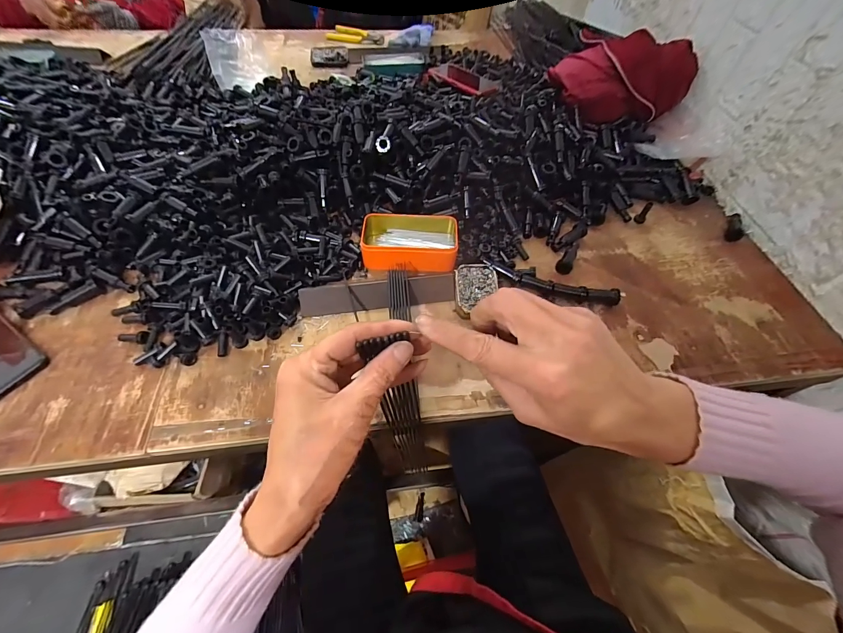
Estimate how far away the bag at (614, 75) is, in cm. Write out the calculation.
Endpoints: (562, 96), (697, 57)
True span ≈ 27.0 cm
Apparent span = √((697 − 562)² + (96 − 57)²) = 141 px
Focal length ≈ 360 px
Distance from the camera = focal length × true span / apparent span = 360 × 27.0 / 141 = 68.9 cm
